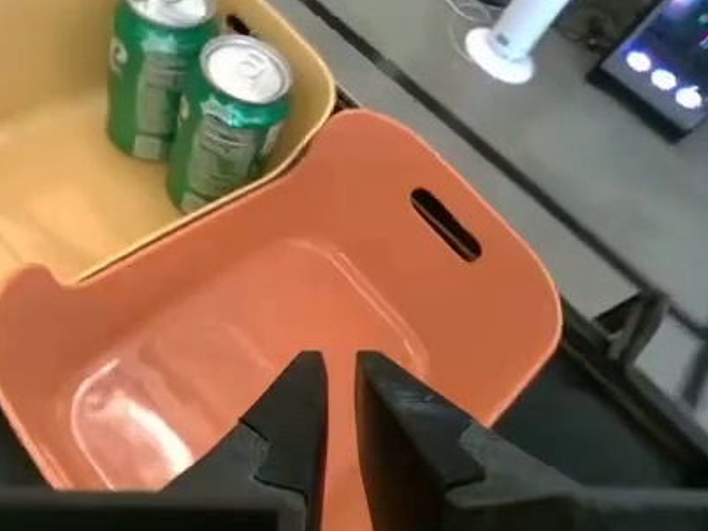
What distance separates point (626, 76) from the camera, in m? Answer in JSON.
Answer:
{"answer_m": 2.361}
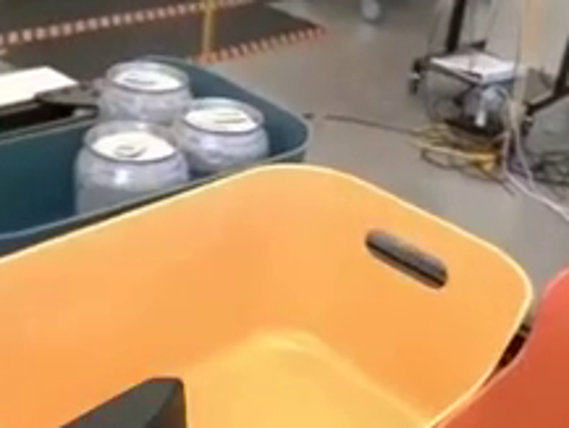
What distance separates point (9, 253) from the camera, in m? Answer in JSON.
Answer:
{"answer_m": 0.421}
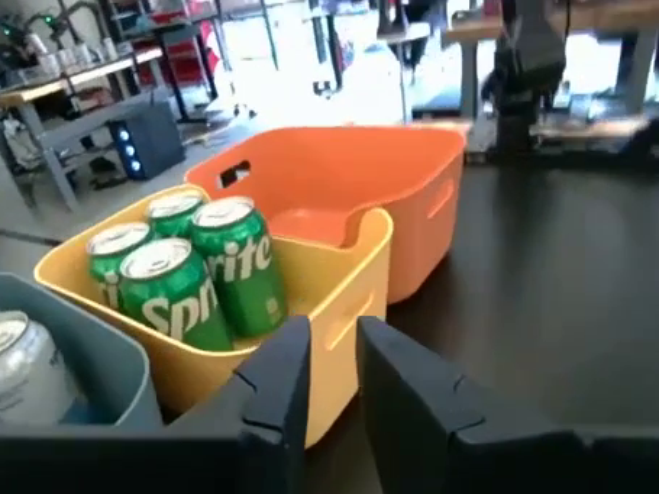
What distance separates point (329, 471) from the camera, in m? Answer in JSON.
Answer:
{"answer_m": 0.304}
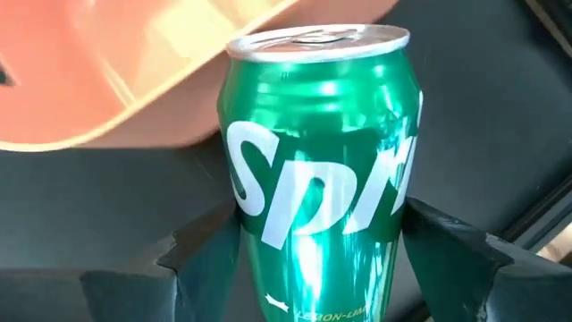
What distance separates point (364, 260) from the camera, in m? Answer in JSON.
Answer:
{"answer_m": 0.085}
